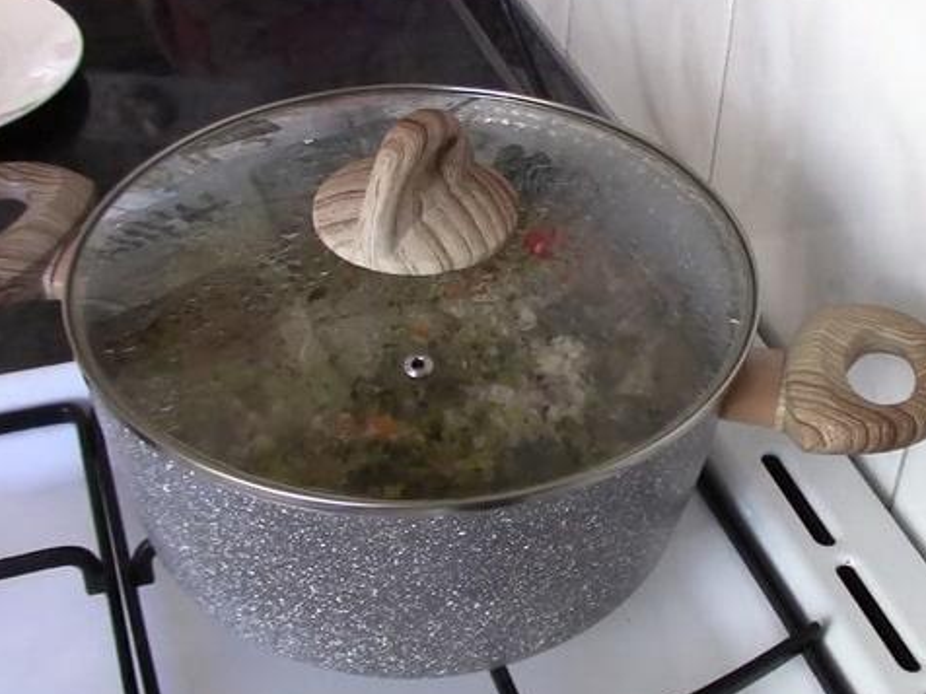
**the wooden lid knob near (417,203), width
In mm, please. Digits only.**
72

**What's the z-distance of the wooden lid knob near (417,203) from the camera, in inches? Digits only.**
27.2

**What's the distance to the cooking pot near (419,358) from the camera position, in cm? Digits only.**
67.9

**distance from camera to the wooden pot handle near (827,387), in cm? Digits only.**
68.2

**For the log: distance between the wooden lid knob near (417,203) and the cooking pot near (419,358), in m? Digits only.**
0.056

